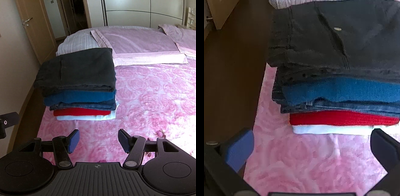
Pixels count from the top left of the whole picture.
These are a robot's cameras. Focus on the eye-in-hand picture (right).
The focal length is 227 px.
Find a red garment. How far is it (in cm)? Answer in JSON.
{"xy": [341, 119], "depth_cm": 45.8}
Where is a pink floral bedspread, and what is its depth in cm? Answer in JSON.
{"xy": [304, 165], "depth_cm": 44.1}
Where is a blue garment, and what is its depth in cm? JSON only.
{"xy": [347, 91], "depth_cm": 39.6}
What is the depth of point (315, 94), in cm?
40.4
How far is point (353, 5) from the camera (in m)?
0.47
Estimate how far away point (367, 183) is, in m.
0.41
